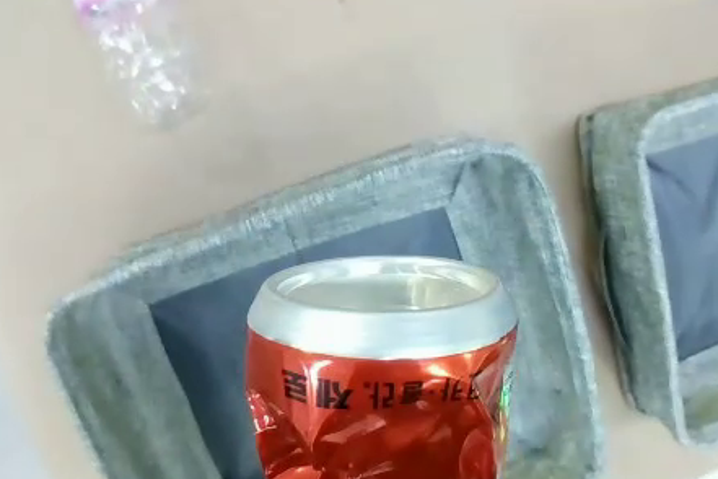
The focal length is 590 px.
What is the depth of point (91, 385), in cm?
33.1
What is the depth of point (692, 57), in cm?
35.0
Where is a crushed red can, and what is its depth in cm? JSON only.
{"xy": [380, 357], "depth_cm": 9.9}
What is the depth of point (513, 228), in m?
0.348
